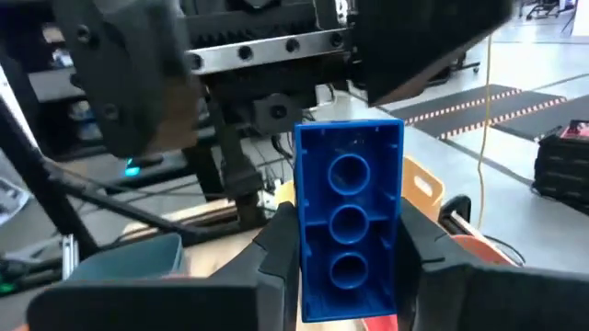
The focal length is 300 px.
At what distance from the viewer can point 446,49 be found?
0.282ft

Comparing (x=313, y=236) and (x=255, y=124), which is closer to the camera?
(x=313, y=236)

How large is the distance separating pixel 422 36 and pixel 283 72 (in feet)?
0.210

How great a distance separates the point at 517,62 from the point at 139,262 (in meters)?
5.014

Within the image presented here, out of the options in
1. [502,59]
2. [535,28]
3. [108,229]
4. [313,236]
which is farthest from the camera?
[535,28]

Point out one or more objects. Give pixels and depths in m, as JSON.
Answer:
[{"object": "blue block", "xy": [348, 221], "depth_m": 0.092}]

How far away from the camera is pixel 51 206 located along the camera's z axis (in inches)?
22.46

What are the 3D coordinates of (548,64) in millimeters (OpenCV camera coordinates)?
(3142, -1282, 3687)

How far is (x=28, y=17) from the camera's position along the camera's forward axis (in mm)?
109

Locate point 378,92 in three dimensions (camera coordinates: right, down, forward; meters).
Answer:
(0.034, -0.031, 0.125)

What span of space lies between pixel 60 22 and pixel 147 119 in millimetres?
42

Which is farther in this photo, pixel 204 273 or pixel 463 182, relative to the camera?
pixel 463 182

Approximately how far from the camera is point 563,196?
1.735 metres

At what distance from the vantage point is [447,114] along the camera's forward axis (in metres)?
3.176

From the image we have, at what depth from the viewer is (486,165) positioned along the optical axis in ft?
7.339

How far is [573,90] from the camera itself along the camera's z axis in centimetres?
302.0

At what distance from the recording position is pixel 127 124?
115 millimetres

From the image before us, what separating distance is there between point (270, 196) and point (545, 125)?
2809 mm
